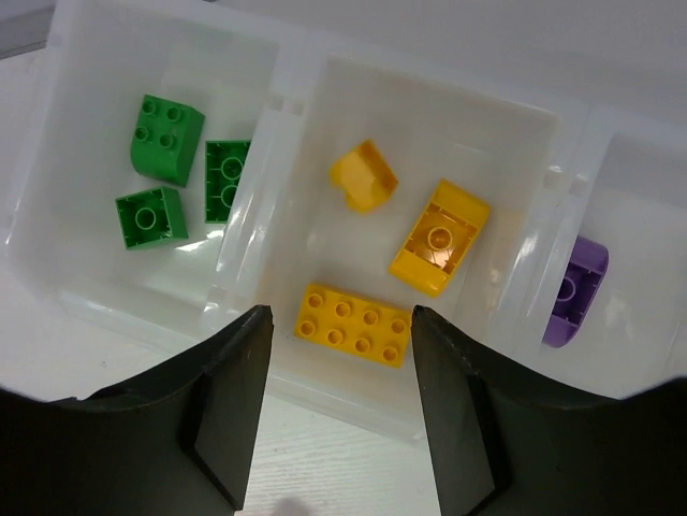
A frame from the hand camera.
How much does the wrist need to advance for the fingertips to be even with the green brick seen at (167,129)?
5.3 in
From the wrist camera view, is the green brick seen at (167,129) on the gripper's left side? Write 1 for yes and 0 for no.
1
